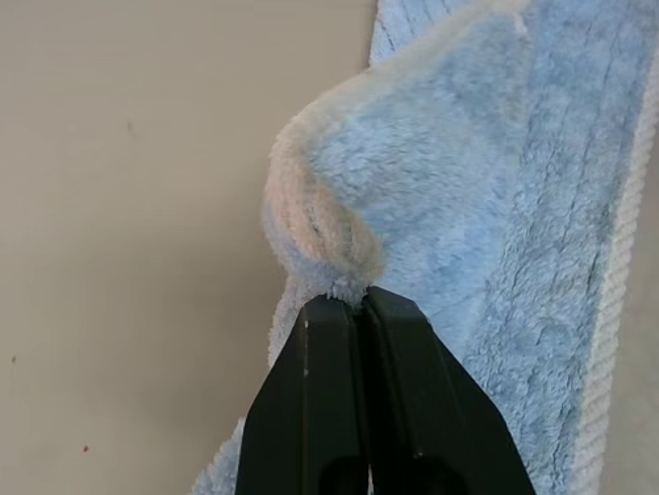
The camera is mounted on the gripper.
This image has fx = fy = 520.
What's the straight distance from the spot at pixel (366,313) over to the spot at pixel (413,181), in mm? 45
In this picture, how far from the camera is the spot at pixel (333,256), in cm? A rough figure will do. 9
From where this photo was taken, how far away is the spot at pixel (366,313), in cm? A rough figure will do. 8
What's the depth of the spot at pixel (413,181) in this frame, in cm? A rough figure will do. 12
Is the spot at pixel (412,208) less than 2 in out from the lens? No.
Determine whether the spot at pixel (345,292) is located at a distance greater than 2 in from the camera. Yes.
